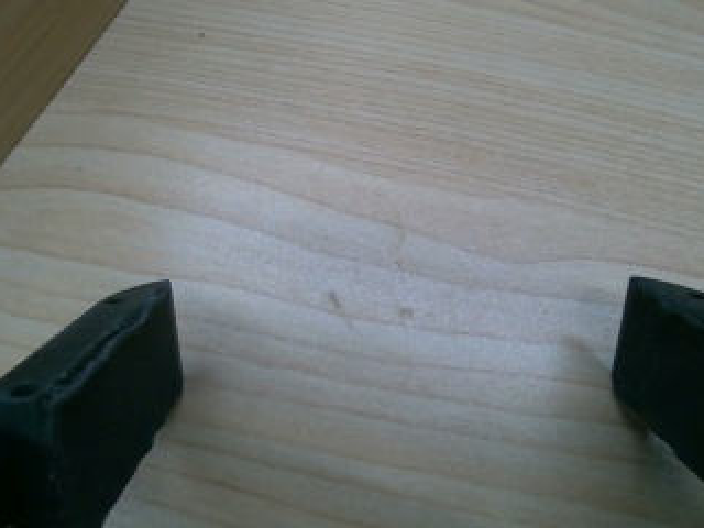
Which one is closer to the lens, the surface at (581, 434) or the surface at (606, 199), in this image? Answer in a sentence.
Of the two, the surface at (581, 434) and the surface at (606, 199), the one nearest the camera is the surface at (581, 434).
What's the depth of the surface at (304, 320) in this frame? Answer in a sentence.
The estimated depth of the surface at (304, 320) from the camera is 104 mm.
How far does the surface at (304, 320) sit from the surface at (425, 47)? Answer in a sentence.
The 3D distance between the surface at (425, 47) and the surface at (304, 320) comes to 94 mm.
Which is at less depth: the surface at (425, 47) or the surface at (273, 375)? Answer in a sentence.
Checking the surface at (425, 47) against the surface at (273, 375), the one with less depth is the surface at (273, 375).
